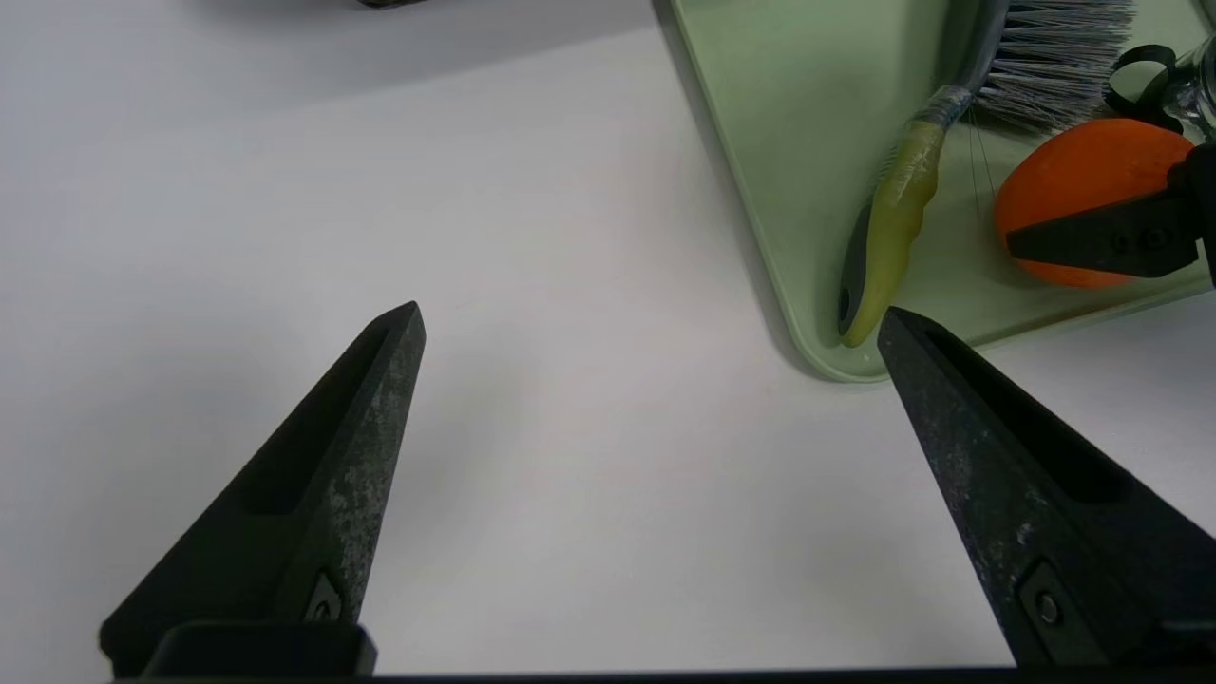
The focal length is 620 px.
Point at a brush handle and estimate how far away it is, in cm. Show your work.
Pixel: (884, 234)
Edge pixels: (845, 344), (928, 121)
Size in the image = √((928 - 845)² + (344 - 121)²) = 238 px
Physical size ≈ 11.7 cm
Depth = focal length × physical size / size in the image = 620 × 11.7 / 238 = 30.5 cm
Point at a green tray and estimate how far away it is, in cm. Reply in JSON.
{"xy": [812, 65], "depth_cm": 33.8}
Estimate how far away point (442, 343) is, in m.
0.297
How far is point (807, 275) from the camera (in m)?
0.309
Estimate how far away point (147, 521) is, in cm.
27.3
